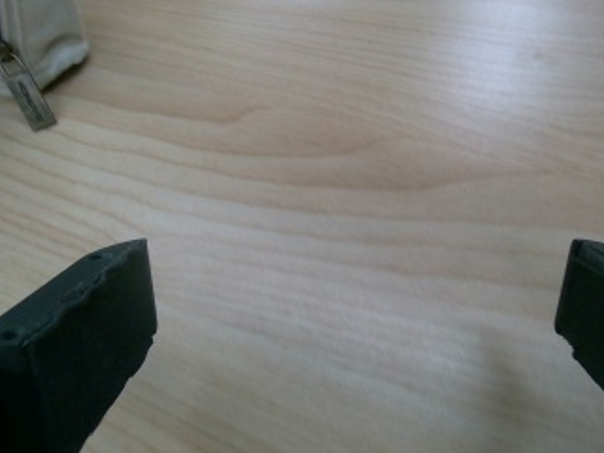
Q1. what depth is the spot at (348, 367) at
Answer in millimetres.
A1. About 113 millimetres

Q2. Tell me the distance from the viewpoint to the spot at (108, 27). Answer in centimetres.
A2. About 20.7 centimetres

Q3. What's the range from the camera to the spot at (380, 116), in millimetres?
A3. About 160 millimetres

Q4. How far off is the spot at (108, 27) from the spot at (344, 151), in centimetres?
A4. About 14.4 centimetres

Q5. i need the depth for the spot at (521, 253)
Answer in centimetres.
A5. About 12.5 centimetres

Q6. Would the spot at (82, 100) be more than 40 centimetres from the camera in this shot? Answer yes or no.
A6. No

